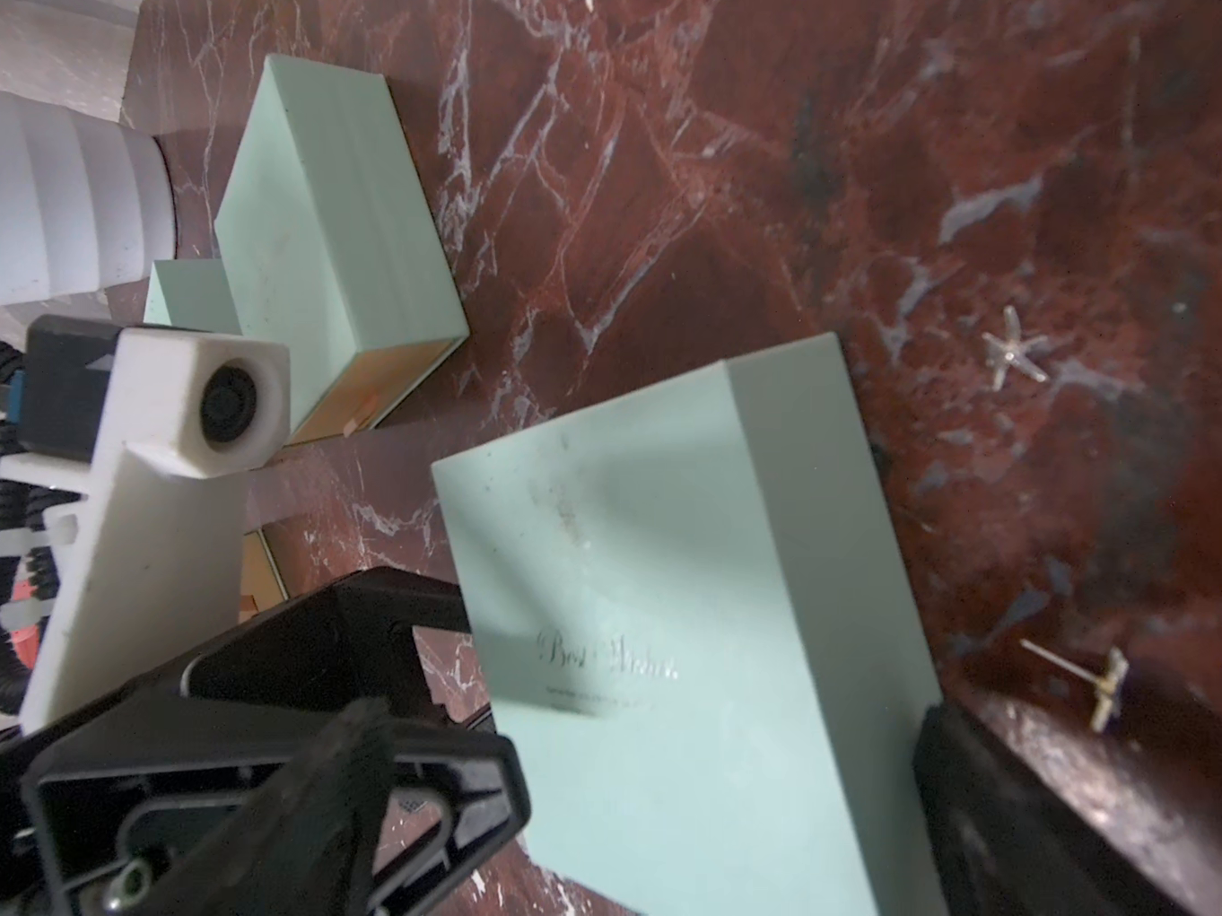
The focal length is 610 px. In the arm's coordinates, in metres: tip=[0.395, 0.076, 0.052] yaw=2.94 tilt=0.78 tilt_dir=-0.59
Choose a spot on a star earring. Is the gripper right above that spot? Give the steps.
Star earring: at (1012, 353)
Where the gripper would land: (683, 699)
Error right in the picture ≈ 0.035 m
Error up in the picture ≈ 0.054 m
Picture right, in the arm's axes = (cos(yaw), sin(yaw)) = (cos(2.94), sin(2.94)) = (-0.980, 0.200)
Picture up, in the arm's axes = (-sin(yaw), cos(yaw)) = (-0.200, -0.980)
Move = error right × picture right + error up × picture up = 0.035 × (-0.980, 0.200) + 0.054 × (-0.200, -0.980) = (-0.045, -0.046) m
New position = tip + move = (0.395, 0.076) + (-0.045, -0.046) = (0.350, 0.030) m
Distance to move = √((-0.045)² + (-0.046)²) = 0.064 m
Lined up (within 0.02 m)? 0.064 ≥ 0.02, so no
